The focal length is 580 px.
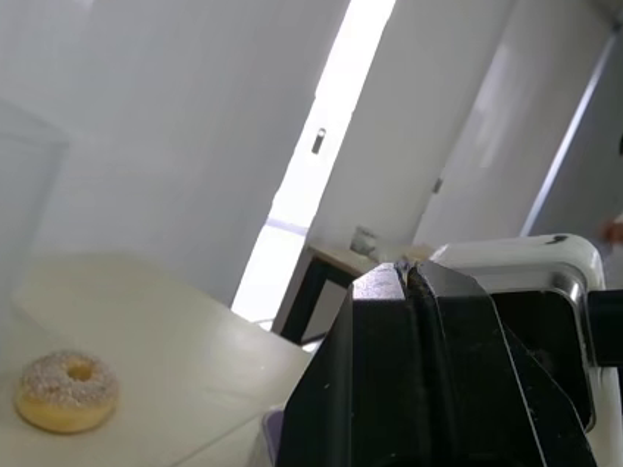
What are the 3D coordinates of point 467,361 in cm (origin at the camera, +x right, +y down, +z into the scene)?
(1.8, 1.4, 6.4)

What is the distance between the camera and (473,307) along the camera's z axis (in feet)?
0.236

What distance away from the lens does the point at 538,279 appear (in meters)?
0.137

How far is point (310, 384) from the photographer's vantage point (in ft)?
0.228

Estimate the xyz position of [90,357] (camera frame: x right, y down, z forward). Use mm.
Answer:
(-189, 107, 508)

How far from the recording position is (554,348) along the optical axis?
136 mm

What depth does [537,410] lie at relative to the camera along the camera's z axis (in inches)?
2.44

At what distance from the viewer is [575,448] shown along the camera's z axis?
0.192ft

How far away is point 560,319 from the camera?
134mm

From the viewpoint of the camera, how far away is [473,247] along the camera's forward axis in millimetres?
150

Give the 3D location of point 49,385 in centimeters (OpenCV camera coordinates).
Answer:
(-20.1, 11.7, 45.7)

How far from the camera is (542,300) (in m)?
0.135
